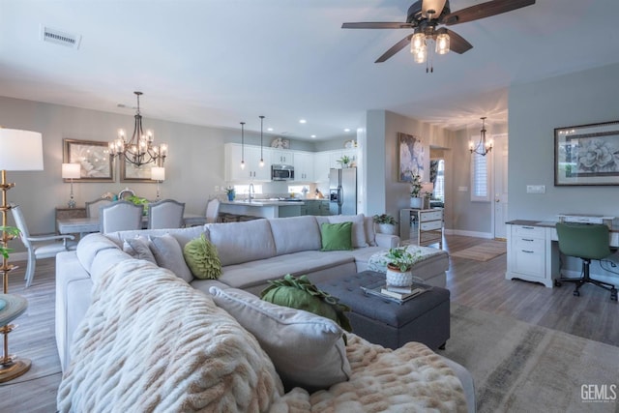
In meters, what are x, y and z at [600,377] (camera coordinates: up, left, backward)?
(-1.10, -1.88, -2.00)

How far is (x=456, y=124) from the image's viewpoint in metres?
7.07

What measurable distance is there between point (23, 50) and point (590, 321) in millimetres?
6248

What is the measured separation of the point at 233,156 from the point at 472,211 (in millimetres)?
5994

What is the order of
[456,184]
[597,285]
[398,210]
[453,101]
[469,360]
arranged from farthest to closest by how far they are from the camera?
1. [456,184]
2. [398,210]
3. [453,101]
4. [597,285]
5. [469,360]

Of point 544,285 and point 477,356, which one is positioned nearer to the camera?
point 477,356

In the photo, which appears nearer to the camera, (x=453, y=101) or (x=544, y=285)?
(x=544, y=285)

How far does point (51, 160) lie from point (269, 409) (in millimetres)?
6487

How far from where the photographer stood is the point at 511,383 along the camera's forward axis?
1.95 meters

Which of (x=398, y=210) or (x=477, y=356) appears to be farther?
(x=398, y=210)

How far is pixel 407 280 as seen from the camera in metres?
2.18

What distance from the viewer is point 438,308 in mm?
2215

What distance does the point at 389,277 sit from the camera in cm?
222

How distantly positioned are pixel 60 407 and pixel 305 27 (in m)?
3.04

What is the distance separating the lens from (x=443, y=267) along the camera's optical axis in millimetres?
3430

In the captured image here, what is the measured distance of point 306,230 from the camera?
150 inches

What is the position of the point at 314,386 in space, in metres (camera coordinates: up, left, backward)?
(-0.55, -0.02, -0.95)

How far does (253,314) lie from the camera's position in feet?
3.30

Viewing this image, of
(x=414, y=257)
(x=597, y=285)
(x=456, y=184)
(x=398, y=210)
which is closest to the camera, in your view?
(x=414, y=257)

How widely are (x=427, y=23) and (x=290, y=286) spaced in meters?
2.13

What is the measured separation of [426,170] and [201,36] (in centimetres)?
535

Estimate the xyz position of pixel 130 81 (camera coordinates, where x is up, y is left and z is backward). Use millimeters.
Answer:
(1691, 2432, -4199)

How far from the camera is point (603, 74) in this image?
379 cm
